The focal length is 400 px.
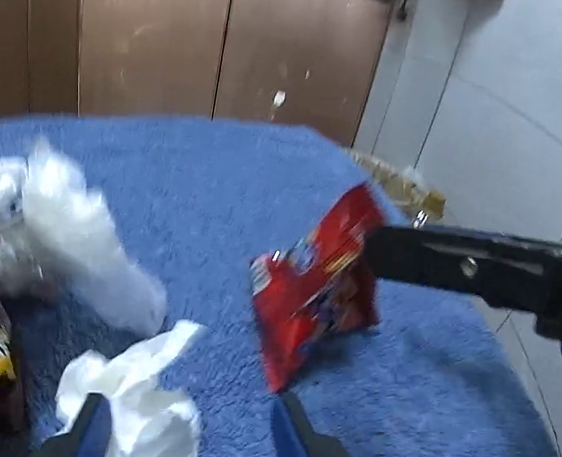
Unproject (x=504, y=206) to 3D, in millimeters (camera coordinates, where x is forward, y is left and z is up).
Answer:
(665, -427, 58)

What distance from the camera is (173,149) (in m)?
0.373

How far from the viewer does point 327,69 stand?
1105mm

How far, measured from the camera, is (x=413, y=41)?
35.03 inches

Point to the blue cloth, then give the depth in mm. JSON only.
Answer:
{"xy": [198, 174], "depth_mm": 343}

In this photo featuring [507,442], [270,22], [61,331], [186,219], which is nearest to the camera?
[61,331]

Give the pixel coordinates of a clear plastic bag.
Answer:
[70, 225]

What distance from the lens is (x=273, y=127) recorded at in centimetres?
47.9

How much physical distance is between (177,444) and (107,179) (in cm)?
25.4

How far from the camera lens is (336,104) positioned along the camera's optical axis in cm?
116.7

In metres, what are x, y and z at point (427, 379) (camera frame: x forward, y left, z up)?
(0.217, -0.093, -0.086)

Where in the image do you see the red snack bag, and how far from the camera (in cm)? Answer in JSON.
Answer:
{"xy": [316, 289], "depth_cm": 16.7}

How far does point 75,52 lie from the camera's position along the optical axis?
39.69 inches

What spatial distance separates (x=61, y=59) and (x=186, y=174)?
0.909 metres

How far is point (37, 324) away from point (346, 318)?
157 millimetres

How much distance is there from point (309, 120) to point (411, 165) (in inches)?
13.29

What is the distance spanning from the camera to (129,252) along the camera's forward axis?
239 mm

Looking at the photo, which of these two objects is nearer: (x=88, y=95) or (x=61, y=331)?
(x=61, y=331)

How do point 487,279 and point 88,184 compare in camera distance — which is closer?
point 487,279

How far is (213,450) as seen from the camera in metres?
0.148
